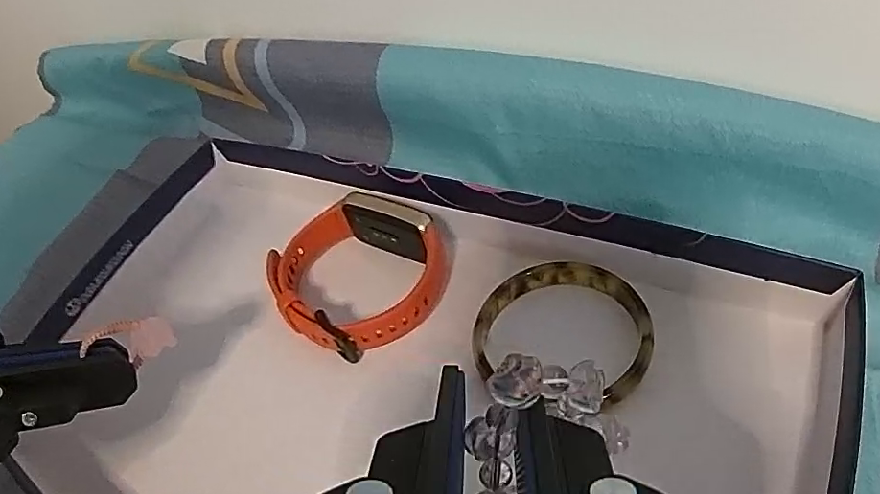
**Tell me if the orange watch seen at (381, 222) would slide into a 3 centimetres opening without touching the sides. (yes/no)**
no

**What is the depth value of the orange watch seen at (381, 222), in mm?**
228 millimetres

